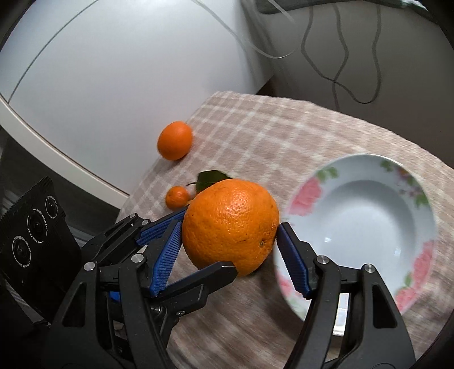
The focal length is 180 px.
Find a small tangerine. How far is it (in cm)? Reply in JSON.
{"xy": [177, 197], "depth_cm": 24.7}
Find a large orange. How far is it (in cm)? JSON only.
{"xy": [231, 225], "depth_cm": 9.2}
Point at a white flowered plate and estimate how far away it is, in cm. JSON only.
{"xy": [365, 221], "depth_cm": 13.7}
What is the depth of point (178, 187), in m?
0.256
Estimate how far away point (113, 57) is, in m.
0.230
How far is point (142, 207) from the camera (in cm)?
31.5
